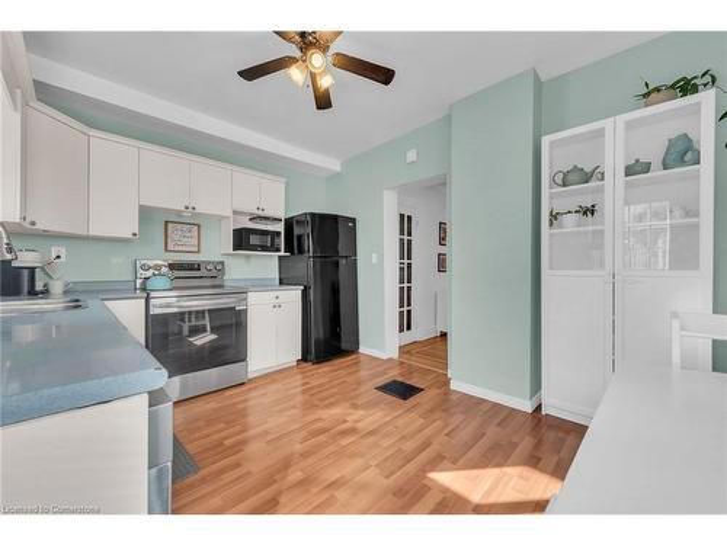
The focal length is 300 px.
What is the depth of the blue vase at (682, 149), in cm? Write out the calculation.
Edges: (662, 155), (700, 155)
Actual span ≈ 22.4 cm
Apparent span = 700 - 662 = 38 px
Distance = focal length × actual span / apparent span = 300 × 22.4 / 38 = 176.8 cm
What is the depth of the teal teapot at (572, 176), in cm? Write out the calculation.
Edges: (551, 179), (599, 170)
Actual span ≈ 34.9 cm
Apparent span = √((599 - 551)² + (179 - 170)²) = 49 px
Distance = focal length × actual span / apparent span = 300 × 34.9 / 49 = 213.7 cm
